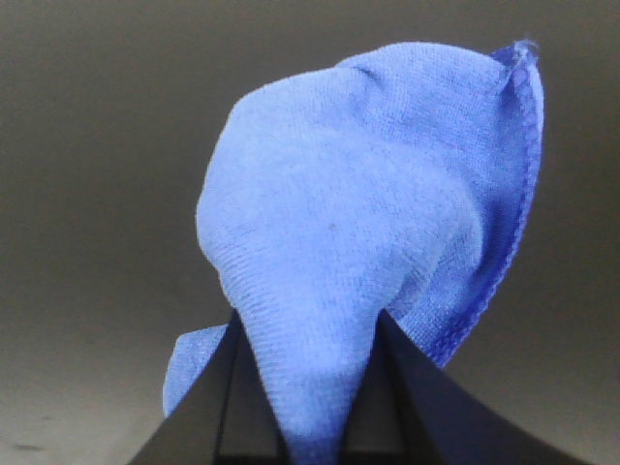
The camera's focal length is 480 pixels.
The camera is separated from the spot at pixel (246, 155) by 112 mm.
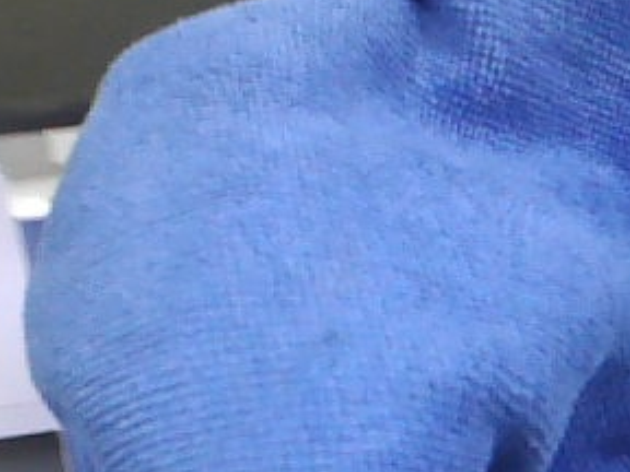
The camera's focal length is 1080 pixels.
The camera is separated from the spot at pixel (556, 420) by 114 mm.
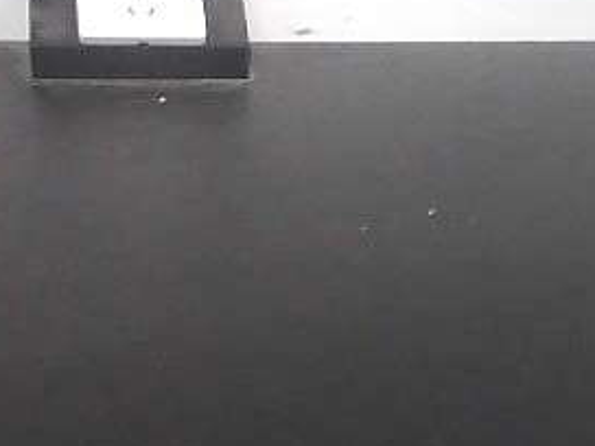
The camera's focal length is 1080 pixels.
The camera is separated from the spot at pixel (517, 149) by 664 mm.
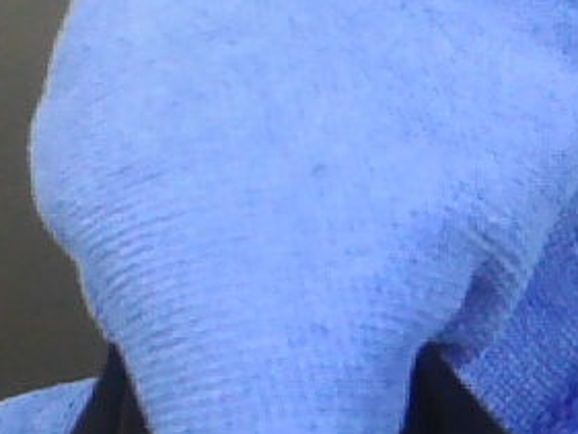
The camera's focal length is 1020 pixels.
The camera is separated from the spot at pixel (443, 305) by 102 mm.
